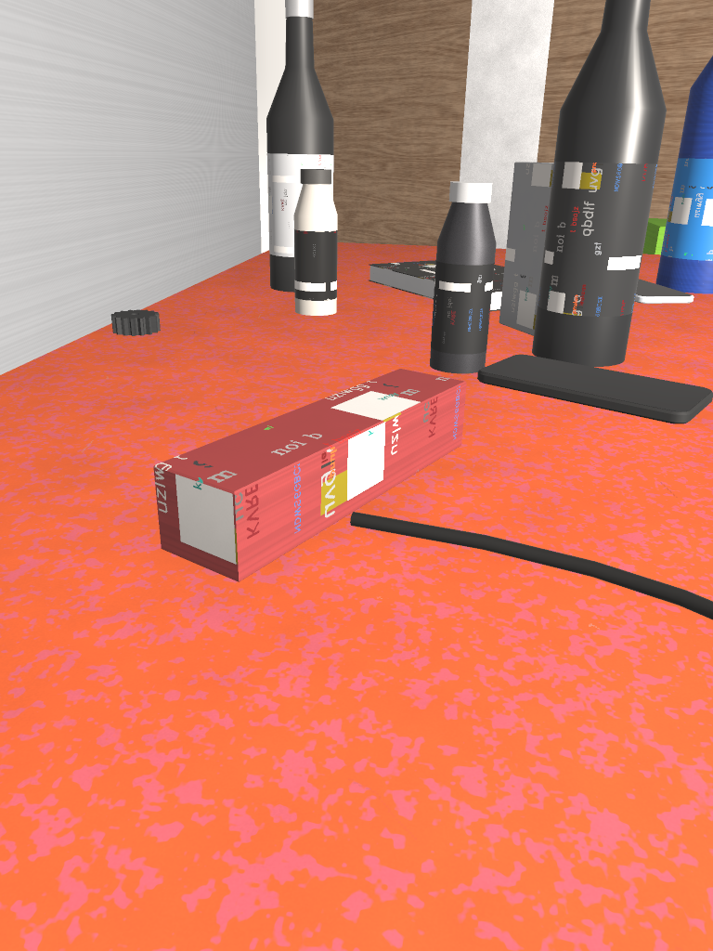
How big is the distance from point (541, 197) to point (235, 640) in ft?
1.772

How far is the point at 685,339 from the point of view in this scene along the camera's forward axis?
694 mm

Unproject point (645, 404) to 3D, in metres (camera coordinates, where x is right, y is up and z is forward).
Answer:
(0.186, 0.046, 0.480)

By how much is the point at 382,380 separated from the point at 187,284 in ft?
2.354

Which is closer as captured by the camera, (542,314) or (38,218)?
(542,314)

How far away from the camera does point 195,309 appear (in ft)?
2.535

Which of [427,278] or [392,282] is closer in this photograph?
[427,278]

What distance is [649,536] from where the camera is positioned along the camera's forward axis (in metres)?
0.330

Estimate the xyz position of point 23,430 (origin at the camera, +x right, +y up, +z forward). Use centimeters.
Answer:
(-19.5, 2.6, 43.5)

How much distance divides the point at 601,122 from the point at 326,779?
0.502 metres

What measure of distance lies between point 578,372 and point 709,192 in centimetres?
50.3

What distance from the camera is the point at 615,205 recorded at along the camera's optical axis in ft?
1.794

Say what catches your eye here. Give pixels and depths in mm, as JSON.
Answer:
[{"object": "phone", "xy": [599, 387], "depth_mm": 513}]

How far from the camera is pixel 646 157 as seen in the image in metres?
0.539

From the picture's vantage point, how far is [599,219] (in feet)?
1.810

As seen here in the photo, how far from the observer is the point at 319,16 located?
5.003m

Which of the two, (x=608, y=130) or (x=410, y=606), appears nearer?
(x=410, y=606)

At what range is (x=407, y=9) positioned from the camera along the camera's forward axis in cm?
439.6
